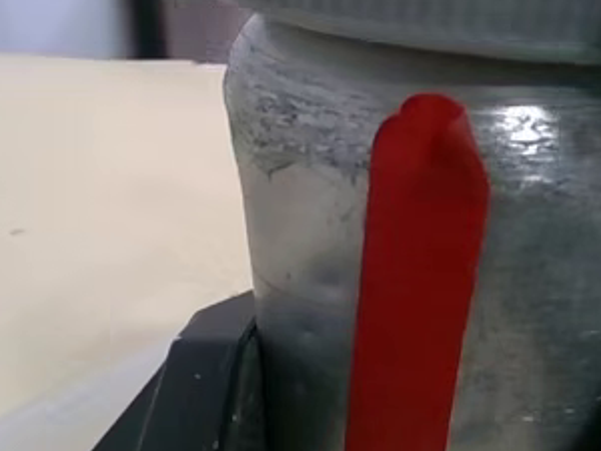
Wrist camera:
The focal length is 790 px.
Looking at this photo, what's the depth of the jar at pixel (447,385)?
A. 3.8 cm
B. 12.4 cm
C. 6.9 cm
C
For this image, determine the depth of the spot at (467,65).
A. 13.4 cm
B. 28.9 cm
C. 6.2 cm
C
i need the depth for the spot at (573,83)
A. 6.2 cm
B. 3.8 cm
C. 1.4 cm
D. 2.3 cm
A
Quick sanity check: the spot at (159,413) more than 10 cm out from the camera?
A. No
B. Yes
A
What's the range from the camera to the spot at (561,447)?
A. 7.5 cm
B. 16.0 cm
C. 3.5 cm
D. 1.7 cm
A
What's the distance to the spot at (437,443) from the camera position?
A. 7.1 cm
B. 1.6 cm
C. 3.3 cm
A
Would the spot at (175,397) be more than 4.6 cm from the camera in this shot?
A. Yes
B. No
A
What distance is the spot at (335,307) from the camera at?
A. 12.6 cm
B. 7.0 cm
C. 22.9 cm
B
